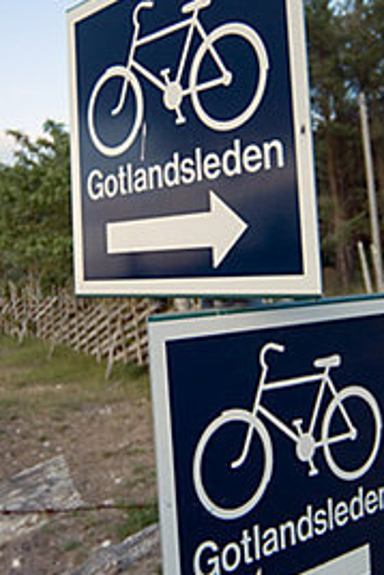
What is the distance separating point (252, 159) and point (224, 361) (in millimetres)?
332

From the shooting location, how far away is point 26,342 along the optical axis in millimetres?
22683

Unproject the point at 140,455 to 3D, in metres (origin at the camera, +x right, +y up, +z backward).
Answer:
(-0.61, -1.94, -8.39)

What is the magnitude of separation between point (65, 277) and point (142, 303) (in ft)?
7.66

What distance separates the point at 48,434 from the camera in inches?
393

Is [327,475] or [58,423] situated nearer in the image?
[327,475]

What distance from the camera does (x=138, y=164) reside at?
1.33 m

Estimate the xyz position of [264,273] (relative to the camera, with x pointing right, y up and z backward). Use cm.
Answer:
(12, 2, -116)

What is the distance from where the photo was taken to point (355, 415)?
4.32 ft

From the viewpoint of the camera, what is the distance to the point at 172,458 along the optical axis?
3.51ft

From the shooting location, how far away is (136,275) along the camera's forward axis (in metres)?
1.36

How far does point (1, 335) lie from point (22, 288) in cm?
346

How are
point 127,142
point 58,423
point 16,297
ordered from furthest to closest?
point 16,297
point 58,423
point 127,142

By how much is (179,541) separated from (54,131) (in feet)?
55.3

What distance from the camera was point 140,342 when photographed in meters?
14.1

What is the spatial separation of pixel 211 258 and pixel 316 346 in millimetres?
235

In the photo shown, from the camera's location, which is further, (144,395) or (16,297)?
(16,297)

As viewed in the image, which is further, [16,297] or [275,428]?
[16,297]

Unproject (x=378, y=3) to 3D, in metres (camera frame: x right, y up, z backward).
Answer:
(7.31, 11.19, -27.71)

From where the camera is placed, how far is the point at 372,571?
136 cm

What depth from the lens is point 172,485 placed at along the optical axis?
1074mm

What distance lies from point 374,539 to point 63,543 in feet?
16.5

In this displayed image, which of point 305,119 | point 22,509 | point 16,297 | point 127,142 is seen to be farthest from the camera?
point 16,297
